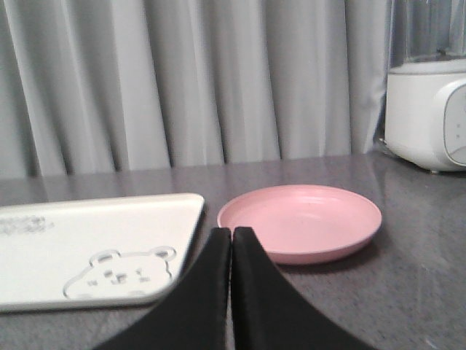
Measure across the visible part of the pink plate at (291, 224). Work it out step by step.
Real size ~ 18.9 cm
Edge pixels: (218, 224), (381, 224)
Size in the image = 381 - 218 = 163 px
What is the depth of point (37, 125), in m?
0.830
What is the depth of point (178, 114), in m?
0.818
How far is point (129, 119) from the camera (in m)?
0.813
